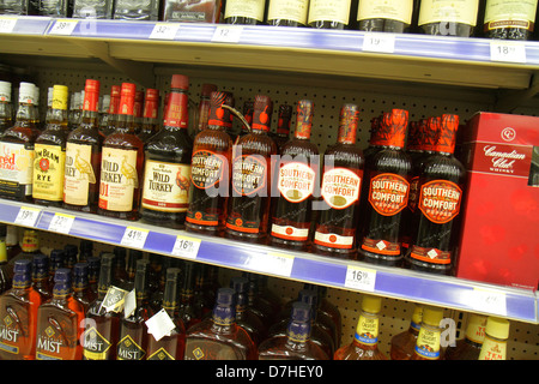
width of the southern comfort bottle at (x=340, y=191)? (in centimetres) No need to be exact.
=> Just about 7 cm.
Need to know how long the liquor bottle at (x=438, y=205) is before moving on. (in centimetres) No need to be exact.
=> close to 29 cm
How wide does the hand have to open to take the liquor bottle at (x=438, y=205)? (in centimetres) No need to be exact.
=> Close to 8 cm.
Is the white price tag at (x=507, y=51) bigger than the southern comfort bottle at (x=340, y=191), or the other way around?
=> The southern comfort bottle is bigger in reality.
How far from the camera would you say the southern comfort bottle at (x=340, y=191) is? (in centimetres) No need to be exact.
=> I'd estimate 93 cm.
